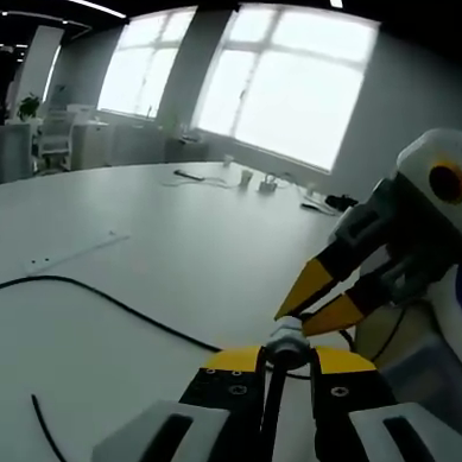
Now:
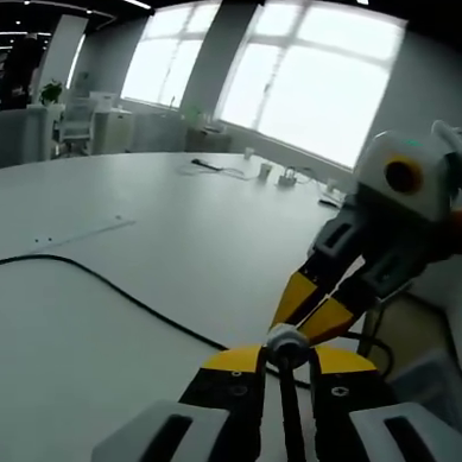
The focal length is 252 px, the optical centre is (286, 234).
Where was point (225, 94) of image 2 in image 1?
[201, 102]
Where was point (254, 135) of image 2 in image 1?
[232, 143]
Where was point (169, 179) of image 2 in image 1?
[153, 192]
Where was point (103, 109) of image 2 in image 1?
[81, 122]
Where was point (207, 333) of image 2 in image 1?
[210, 339]
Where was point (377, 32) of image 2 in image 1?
[350, 35]
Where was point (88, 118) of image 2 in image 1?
[66, 131]
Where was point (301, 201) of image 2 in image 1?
[282, 206]
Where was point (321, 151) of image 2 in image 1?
[298, 155]
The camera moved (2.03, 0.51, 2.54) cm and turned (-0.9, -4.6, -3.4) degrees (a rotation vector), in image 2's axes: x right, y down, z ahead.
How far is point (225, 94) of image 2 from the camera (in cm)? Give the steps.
In image 1: (201, 102)
Lens distortion: too large to triangulate
Estimated depth ≈ 262.6 cm
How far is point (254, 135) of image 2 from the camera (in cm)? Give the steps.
In image 1: (232, 143)
Lens distortion: too large to triangulate
Estimated depth ≈ 260.3 cm
